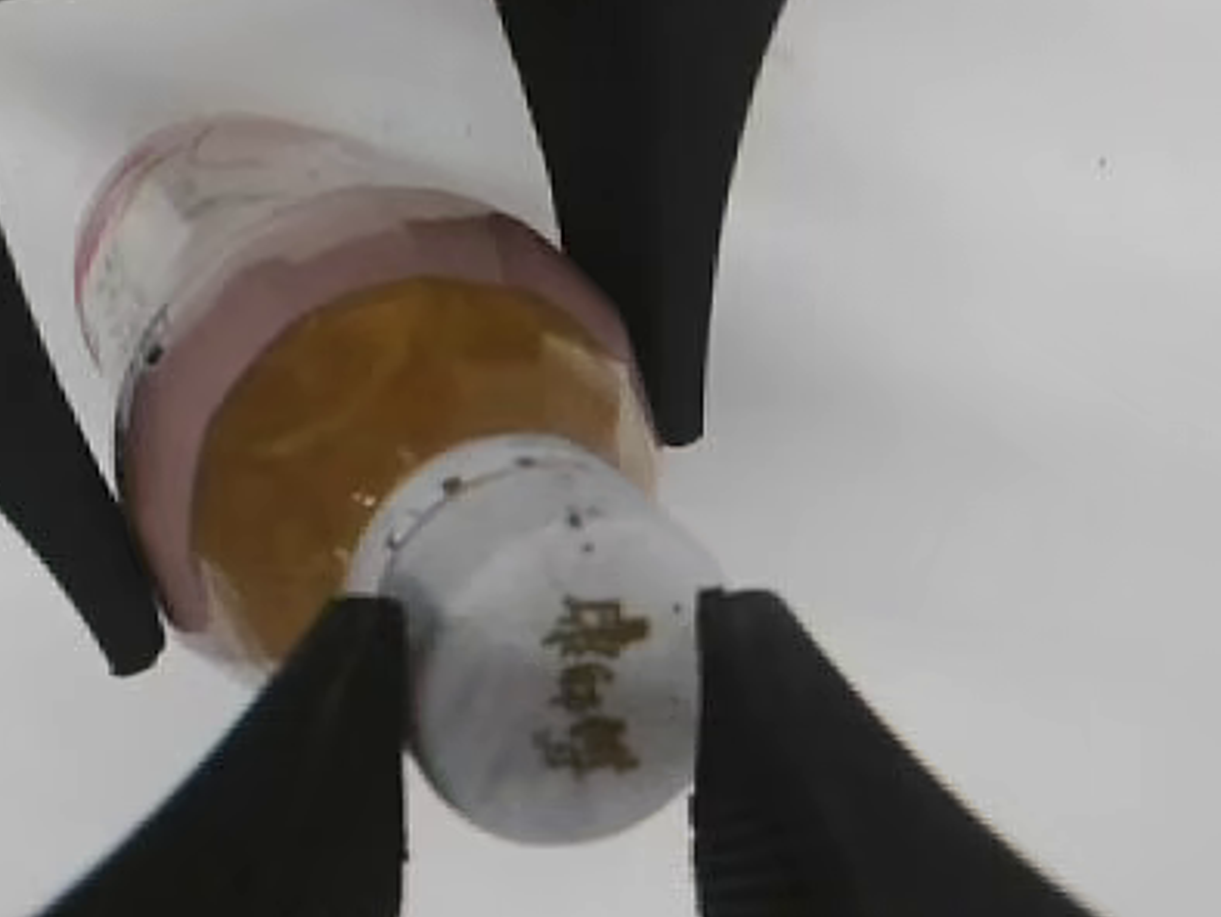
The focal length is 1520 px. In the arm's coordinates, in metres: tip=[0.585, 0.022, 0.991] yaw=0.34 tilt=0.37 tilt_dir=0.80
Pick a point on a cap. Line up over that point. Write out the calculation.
Cap: pixel (553, 664)
Going straight down, the gripper lands at: (564, 714)
Error right in the picture ≈ -0.001 m
Error up in the picture ≈ 0.005 m
Picture right, in the arm's axes = (cos(yaw), sin(yaw)) = (cos(0.34), sin(0.34)) = (0.943, 0.333)
Picture up, in the arm's axes = (-sin(yaw), cos(yaw)) = (-0.333, 0.943)
Move = error right * picture right + error up * picture up = -0.001 * (0.943, 0.333) + 0.005 * (-0.333, 0.943) = (-0.003, 0.004) m
Goal = tip + move = (0.585, 0.022) + (-0.003, 0.004) = (0.582, 0.026) m
Distance to move = sqrt((-0.003)^2 + 0.004^2) = 0.005 m
Lined up before the move (within 0.02 m)? 0.005 < 0.02, so yes
